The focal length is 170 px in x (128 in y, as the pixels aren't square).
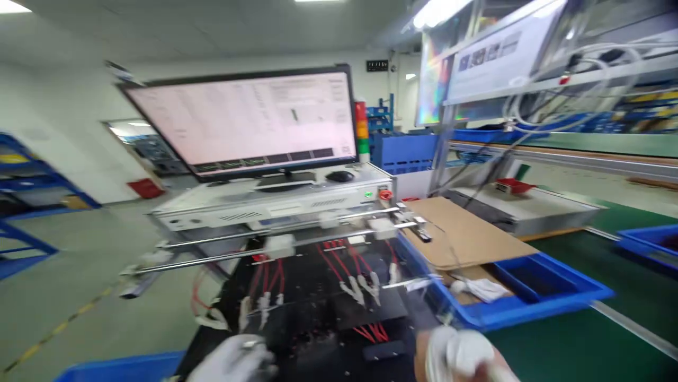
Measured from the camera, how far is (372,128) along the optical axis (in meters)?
3.973

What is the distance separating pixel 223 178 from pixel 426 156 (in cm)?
101.3

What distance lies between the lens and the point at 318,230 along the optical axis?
0.716 meters

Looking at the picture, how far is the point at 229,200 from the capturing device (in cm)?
47.7

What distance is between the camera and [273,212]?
461 mm

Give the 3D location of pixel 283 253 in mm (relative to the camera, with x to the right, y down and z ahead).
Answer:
(-132, 176, 374)

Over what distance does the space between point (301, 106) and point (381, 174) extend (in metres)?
0.339

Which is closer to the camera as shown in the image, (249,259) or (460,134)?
(249,259)

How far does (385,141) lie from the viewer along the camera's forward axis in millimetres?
847

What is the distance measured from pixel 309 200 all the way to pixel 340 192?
0.094 m

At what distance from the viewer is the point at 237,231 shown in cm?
76.6

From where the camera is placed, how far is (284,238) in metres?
0.388

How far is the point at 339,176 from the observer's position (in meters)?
0.530

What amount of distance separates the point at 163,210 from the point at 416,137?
1.072m

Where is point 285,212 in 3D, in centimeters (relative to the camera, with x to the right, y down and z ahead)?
(-15.7, 6.5, 46.4)

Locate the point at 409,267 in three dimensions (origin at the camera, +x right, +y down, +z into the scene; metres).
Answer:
(0.253, 0.362, 0.620)

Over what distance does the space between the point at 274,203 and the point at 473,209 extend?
98.8cm

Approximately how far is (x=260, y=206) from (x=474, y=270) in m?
0.740

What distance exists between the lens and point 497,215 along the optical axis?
78.7 centimetres
